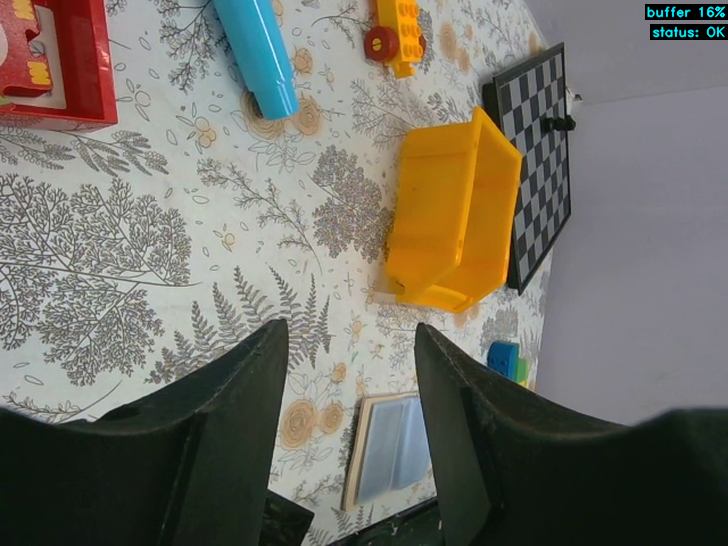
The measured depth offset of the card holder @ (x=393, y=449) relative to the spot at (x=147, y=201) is 0.206 m.
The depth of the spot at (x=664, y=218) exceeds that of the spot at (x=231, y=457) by 0.717 m.
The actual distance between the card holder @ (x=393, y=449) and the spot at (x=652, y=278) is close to 0.629 m.
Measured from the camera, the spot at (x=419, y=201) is 0.411 m away.
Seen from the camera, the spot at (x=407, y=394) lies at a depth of 0.480 m.
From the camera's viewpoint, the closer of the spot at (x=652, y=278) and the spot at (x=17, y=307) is the spot at (x=17, y=307).
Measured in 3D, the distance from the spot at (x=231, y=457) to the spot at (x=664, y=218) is 0.936 m.
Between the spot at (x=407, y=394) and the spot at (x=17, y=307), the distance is 0.366 m.
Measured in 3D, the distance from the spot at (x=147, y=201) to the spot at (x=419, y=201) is 0.241 m.
